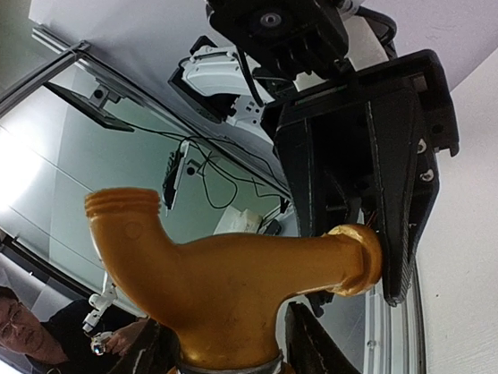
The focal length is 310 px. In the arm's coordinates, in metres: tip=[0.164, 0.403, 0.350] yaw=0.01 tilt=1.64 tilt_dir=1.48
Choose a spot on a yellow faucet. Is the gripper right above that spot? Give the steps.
Yellow faucet: at (217, 289)
Going straight down, the gripper lands: below the picture
Gap right in the picture: about 0.021 m
Gap up in the picture: about -0.016 m (measured parallel to the ground, though from here the point appears above the landing spot)
Picture right, in the arm's axes = (cos(yaw), sin(yaw)) = (cos(0.01), sin(0.01)) = (1.000, 0.010)
Picture up, in the arm's axes = (-sin(yaw), cos(yaw)) = (-0.010, 1.000)
Move = gap right * picture right + gap up * picture up = 0.021 * (1.000, 0.010) + (-0.016) * (-0.010, 1.000) = (0.021, -0.016) m
New position = tip + move = (0.164, 0.403) + (0.021, -0.016) = (0.185, 0.387) m
Distance to move = sqrt(0.021^2 + (-0.016)^2) = 0.026 m
Lined up (within 0.02 m)? 0.026 >= 0.02, so no
